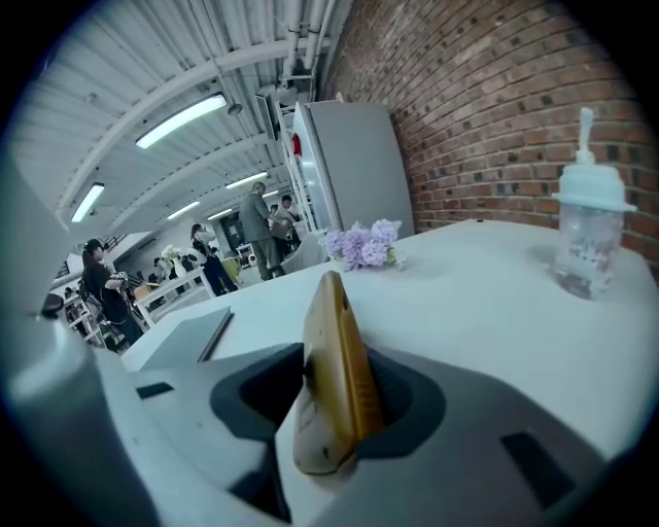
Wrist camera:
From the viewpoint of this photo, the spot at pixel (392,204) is 88.0 centimeters away.
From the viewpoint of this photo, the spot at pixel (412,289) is 21.3 centimeters away.
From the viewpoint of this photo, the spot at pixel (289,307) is 26.1 centimeters away.
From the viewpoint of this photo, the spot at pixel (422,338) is 13.4 centimeters away.
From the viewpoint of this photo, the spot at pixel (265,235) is 219.1 centimeters away.
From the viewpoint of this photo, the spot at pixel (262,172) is 365.7 centimeters away.
